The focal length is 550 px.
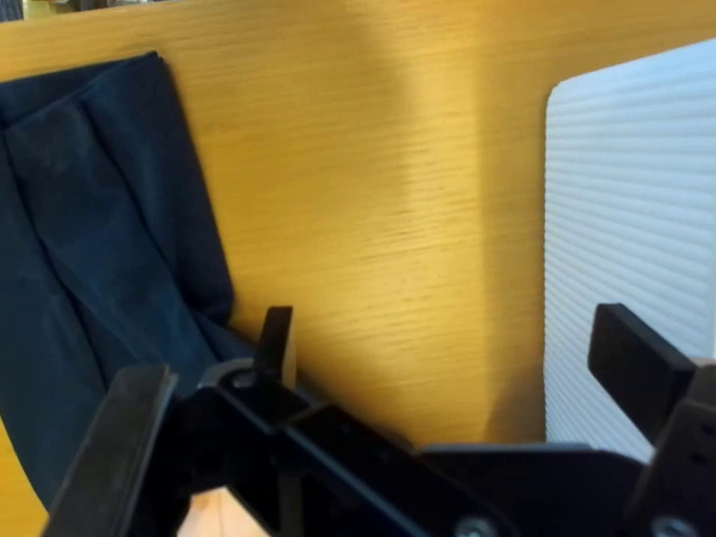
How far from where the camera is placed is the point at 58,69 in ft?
0.997

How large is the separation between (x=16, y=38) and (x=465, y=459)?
331 mm

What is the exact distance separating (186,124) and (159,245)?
2.81 inches

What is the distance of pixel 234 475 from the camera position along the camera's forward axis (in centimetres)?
10.8

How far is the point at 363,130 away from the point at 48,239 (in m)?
0.194

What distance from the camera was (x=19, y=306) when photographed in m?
0.322

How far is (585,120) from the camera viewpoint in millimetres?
281

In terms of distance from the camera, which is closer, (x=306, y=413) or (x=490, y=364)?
(x=306, y=413)

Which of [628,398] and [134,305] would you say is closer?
[628,398]

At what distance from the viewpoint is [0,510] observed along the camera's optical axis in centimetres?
36.1

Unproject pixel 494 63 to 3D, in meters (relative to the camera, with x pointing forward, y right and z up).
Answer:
(0.324, 0.080, 0.121)

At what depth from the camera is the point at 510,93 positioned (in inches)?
12.95

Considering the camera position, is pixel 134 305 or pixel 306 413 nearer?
pixel 306 413

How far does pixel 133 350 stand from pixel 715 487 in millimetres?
307

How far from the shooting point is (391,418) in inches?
14.51

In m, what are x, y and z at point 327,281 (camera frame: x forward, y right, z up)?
(0.345, -0.019, -0.008)

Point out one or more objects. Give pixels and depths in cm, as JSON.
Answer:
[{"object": "navy cloth", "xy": [58, 247], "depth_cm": 31.3}]

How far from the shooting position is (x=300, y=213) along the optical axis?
33.5cm
